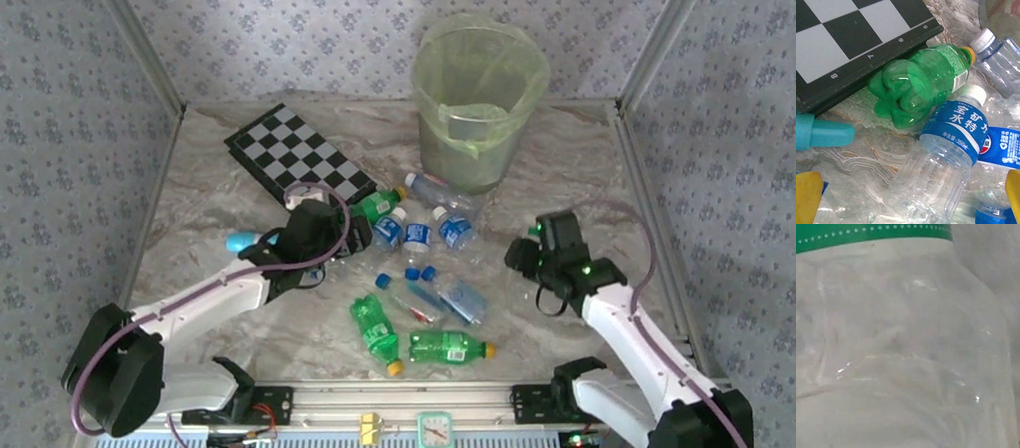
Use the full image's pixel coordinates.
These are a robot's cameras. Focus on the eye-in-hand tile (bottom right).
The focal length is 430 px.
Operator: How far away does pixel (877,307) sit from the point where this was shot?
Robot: 0.072 meters
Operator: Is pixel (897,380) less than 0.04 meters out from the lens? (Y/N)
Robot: N
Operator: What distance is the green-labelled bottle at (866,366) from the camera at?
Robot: 0.069 meters
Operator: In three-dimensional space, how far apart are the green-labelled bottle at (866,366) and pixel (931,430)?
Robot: 0.014 meters
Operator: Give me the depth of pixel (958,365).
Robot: 0.073 meters
